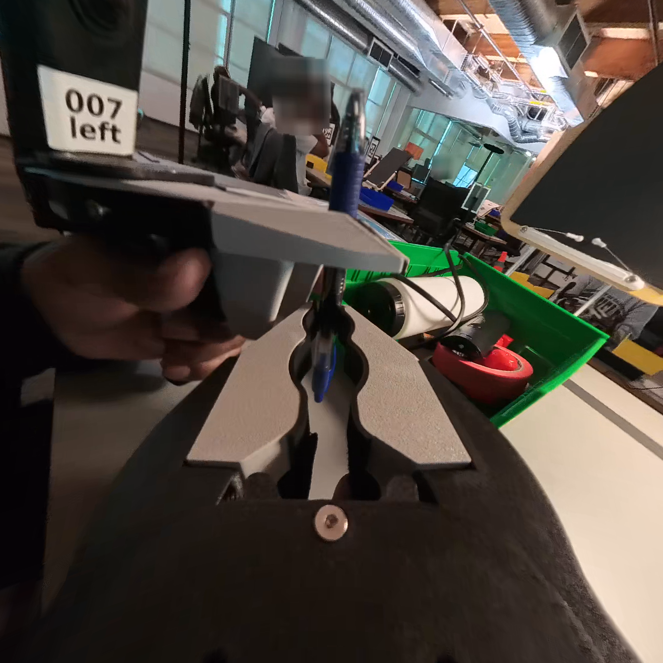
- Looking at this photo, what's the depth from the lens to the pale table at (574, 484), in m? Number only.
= 0.261
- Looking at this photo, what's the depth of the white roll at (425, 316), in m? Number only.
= 0.315
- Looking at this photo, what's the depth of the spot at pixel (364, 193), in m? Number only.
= 2.566
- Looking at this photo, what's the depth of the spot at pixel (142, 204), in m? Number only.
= 0.090
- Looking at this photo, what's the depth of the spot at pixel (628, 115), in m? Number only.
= 0.491
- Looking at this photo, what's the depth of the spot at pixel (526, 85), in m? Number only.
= 4.755
